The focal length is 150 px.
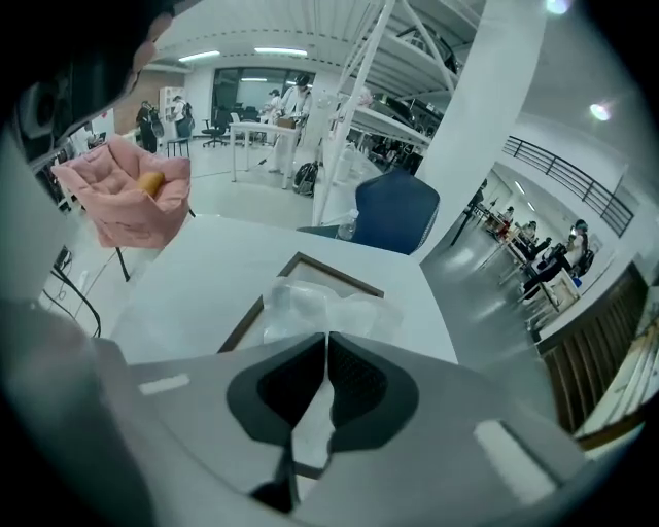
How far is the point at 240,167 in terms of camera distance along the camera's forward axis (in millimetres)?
2178

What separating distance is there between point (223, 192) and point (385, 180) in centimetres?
189.4

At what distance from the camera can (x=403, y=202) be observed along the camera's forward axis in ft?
1.943

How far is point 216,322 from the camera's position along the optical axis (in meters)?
0.198

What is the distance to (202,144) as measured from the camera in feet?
9.129

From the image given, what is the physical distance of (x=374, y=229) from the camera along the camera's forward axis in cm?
63.4

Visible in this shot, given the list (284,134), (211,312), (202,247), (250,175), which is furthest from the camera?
(250,175)

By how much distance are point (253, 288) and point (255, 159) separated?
3.274m

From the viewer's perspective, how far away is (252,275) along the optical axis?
0.267m

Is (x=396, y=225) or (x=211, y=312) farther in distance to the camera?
(x=396, y=225)

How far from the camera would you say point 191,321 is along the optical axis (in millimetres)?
184

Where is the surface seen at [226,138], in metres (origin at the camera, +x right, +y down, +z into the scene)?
(-2.861, -3.310, 3.147)

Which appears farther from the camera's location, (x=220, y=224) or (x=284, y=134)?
(x=284, y=134)

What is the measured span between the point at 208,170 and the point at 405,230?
9.769 ft

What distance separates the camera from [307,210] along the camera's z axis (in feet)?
5.659

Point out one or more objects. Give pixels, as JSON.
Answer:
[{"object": "wrap", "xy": [314, 308]}]

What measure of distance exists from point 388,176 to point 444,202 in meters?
0.307

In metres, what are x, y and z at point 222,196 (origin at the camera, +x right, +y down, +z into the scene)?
(-1.279, -0.749, 1.565)
